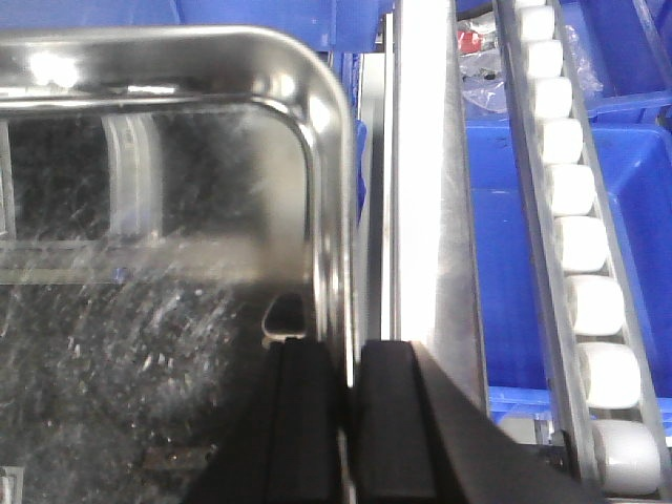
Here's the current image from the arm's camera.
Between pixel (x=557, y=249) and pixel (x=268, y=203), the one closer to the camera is pixel (x=268, y=203).
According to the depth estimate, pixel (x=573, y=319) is 25.0 centimetres from the camera.
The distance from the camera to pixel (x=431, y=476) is 7.7 centimetres.
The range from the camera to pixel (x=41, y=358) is 16.9 centimetres.
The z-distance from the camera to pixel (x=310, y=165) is 18.6 centimetres.
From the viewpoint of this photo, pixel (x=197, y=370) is 16.7 centimetres away.
